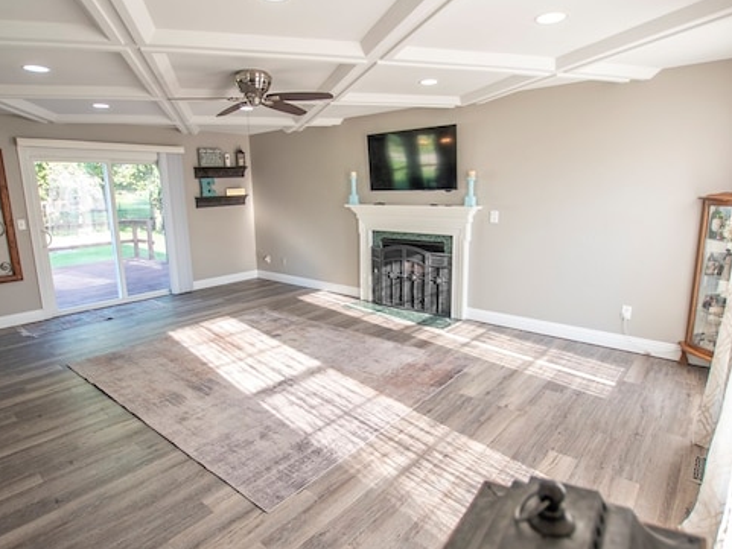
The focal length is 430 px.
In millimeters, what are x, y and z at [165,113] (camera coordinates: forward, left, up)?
(4620, 2229, 1787)

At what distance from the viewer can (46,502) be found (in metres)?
2.11

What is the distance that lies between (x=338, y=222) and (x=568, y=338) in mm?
3242

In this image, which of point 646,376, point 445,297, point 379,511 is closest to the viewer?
point 379,511

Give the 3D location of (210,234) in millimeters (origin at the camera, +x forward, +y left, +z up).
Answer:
(6558, 2427, 620)

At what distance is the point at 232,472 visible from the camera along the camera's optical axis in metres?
2.34

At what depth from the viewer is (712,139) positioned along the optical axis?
329cm

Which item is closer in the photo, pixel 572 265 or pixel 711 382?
pixel 711 382

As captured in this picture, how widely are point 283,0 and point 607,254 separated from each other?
11.0 feet

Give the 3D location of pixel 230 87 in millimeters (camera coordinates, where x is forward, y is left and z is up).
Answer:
(3622, 1174, 1618)

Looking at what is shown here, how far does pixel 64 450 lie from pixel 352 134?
450 cm

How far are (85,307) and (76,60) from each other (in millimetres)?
3640

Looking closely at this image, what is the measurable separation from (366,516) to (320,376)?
4.95 feet

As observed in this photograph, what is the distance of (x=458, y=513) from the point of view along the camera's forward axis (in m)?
2.06

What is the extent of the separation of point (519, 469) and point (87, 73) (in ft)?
12.9

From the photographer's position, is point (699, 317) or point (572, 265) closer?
point (699, 317)

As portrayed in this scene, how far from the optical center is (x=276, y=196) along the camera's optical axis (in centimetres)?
669

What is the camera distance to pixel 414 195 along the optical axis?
5.14m

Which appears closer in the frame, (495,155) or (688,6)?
(688,6)

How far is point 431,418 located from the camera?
2854mm

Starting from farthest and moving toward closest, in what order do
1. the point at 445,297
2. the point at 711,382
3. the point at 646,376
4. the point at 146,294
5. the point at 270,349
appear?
the point at 146,294, the point at 445,297, the point at 270,349, the point at 646,376, the point at 711,382

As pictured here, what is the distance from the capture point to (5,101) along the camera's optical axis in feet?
12.1

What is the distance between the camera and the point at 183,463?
242cm
